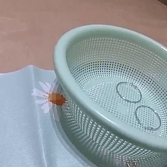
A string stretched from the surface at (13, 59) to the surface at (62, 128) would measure 5.9 inches.
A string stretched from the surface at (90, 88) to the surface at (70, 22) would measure 8.8 inches.
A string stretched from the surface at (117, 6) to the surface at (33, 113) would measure 20.7 inches.
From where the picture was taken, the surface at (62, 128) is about 8.5 inches away.
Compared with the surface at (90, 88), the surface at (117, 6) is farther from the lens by 13.0 inches.
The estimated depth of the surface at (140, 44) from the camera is 11.7 inches.
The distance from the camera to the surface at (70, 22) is 17.4 inches.
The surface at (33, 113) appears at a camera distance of 8.7 inches.
